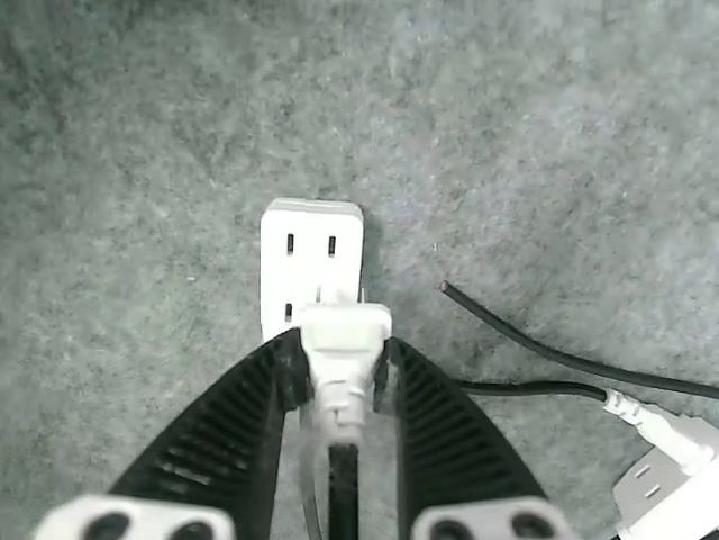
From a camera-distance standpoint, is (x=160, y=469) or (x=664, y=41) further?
(x=664, y=41)

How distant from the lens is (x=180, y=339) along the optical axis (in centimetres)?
18.0

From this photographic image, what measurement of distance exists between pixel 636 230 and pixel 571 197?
0.02 metres

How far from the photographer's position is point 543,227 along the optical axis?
159 millimetres

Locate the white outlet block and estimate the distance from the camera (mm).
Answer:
[311,241], 144 mm

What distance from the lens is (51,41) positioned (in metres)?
0.14

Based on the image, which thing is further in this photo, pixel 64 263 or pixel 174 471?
pixel 64 263

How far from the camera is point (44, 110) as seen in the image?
0.15 metres

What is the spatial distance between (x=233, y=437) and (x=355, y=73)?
100 millimetres

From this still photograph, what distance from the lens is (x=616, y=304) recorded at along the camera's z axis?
0.17 metres

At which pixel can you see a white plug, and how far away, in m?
(345, 321), 0.127 m

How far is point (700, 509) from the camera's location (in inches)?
7.34

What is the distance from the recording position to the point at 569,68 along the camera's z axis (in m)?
0.14

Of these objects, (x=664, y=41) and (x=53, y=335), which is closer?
(x=664, y=41)

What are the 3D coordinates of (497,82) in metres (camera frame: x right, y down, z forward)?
(0.035, -0.052, 0.141)

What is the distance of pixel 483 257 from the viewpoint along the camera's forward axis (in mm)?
164

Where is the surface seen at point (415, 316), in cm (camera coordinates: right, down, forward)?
(1.6, 1.6, 17.4)

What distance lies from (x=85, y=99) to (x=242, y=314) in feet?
0.26

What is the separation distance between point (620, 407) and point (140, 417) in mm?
181
